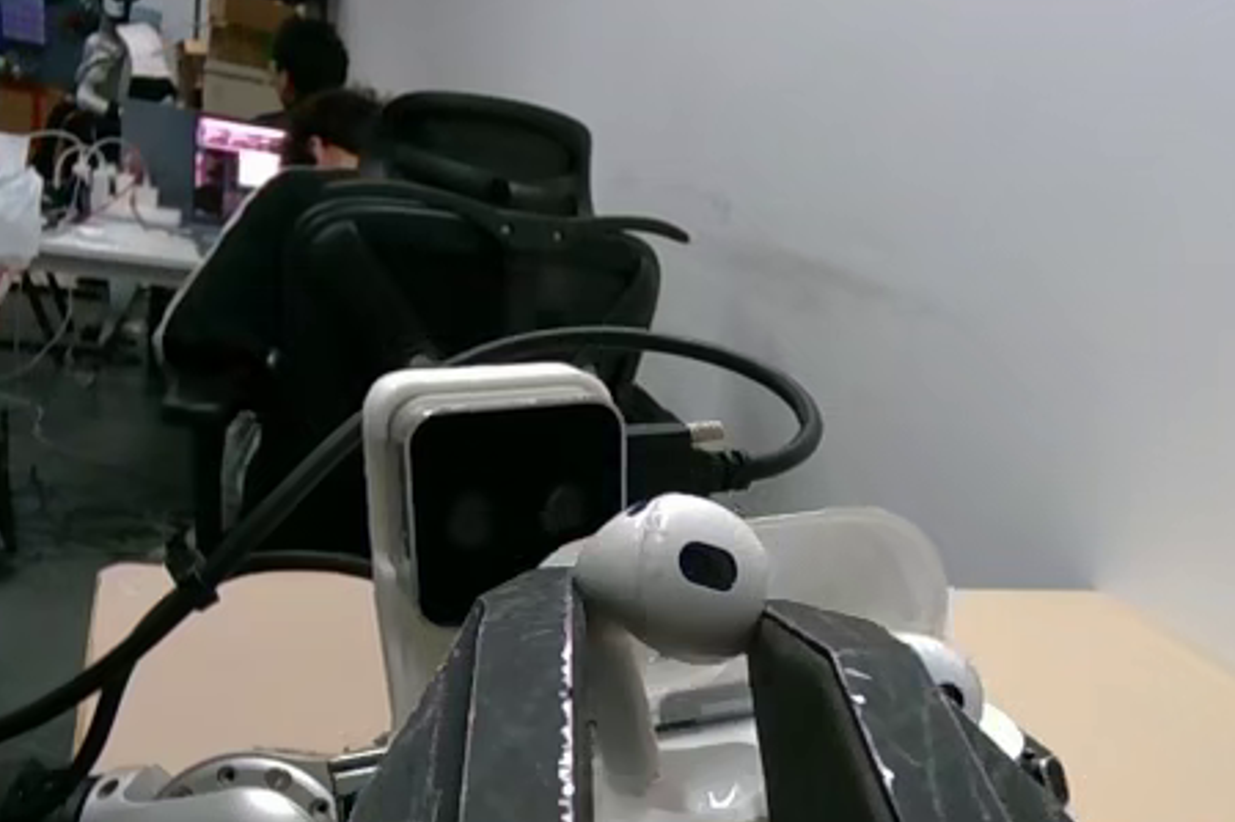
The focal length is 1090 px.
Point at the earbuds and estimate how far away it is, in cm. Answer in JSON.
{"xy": [672, 575], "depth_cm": 9.6}
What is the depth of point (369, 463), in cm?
19.8
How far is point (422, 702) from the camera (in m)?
0.075
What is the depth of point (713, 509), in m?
0.104
